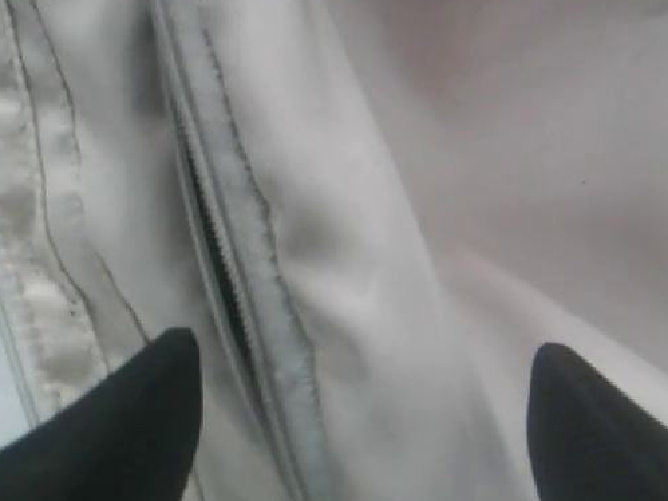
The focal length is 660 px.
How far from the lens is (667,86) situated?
193 mm

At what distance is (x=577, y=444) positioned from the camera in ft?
0.317

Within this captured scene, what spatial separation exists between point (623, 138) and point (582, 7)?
0.041 m

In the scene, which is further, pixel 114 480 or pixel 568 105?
pixel 568 105

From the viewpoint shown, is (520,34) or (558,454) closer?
(558,454)

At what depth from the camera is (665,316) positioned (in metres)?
0.206

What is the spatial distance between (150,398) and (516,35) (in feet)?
0.505

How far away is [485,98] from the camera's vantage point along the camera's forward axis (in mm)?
198

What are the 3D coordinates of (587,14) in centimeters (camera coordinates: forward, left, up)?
(19.2, -7.6, 7.1)

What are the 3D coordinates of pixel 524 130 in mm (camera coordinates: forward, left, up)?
(197, -58, 37)

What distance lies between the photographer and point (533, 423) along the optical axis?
0.116 meters

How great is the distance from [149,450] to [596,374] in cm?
6.8

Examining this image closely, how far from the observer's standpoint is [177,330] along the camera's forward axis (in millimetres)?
119

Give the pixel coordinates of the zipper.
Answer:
[225,285]

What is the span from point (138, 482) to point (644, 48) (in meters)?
0.180

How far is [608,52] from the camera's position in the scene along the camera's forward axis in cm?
19.3

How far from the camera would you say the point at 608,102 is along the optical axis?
0.194 meters

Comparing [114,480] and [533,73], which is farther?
[533,73]
